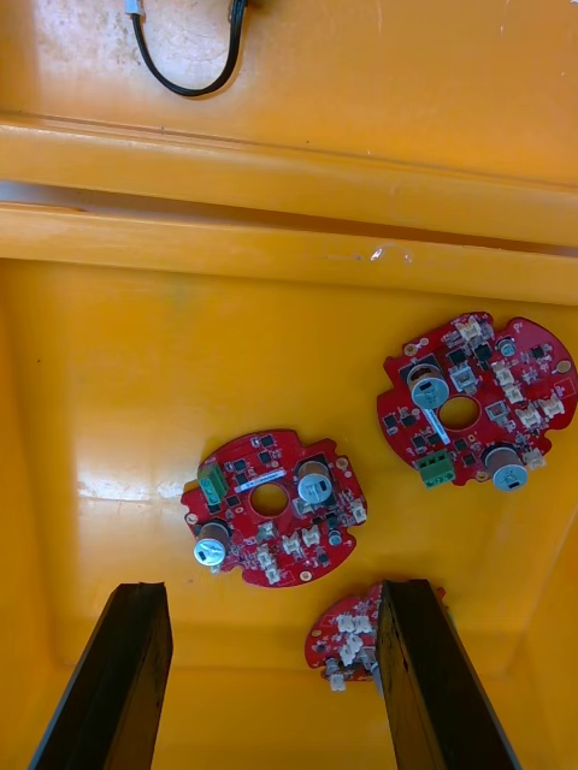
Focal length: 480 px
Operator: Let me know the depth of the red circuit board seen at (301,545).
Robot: That's 9.9 inches.
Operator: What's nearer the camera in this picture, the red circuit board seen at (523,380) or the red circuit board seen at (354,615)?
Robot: The closer one is the red circuit board seen at (523,380).
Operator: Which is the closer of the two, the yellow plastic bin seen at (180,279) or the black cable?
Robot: The black cable is nearer.
